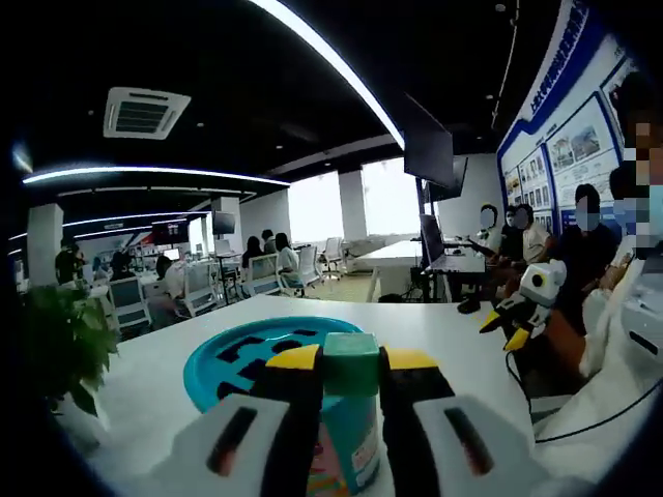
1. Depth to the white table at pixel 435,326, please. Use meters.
0.60 m
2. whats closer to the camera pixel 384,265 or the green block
the green block
